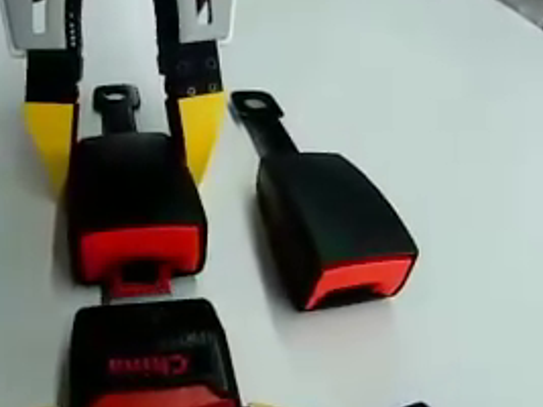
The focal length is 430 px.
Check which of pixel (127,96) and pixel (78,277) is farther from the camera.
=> pixel (127,96)
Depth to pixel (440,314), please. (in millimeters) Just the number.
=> 180
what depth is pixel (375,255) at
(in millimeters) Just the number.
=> 154
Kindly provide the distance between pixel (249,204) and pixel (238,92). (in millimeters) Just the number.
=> 93
